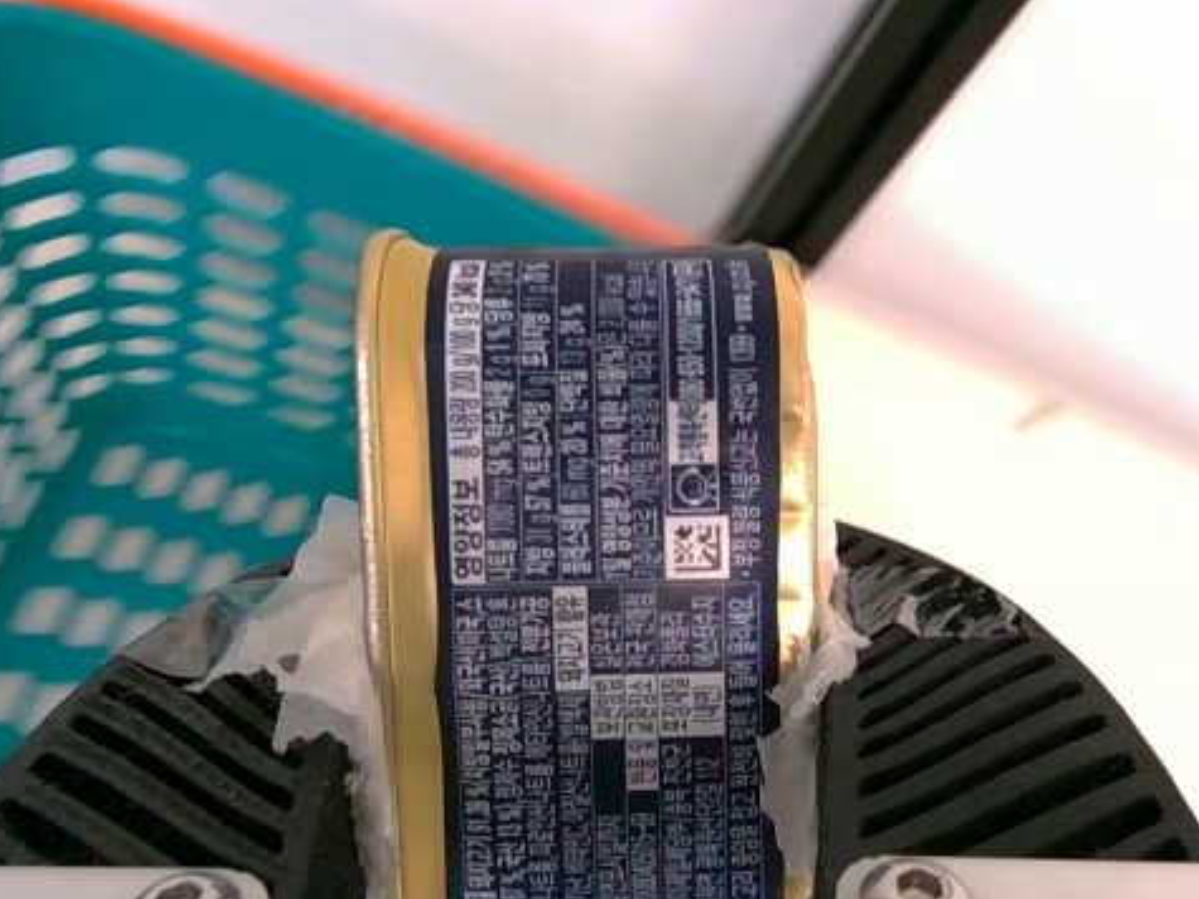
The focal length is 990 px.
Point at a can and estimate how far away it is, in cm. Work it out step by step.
Location: (612, 622)
Endpoints: (368, 633), (822, 617)
Size in pixels = √((822 - 368)² + (633 - 617)²) = 454 px
True size ≈ 4.6 cm
Depth = focal length · true size / size in pixels = 990 · 4.6 / 454 = 10.0 cm
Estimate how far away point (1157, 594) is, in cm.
46.6
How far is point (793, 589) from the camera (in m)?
0.101
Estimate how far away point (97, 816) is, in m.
0.081
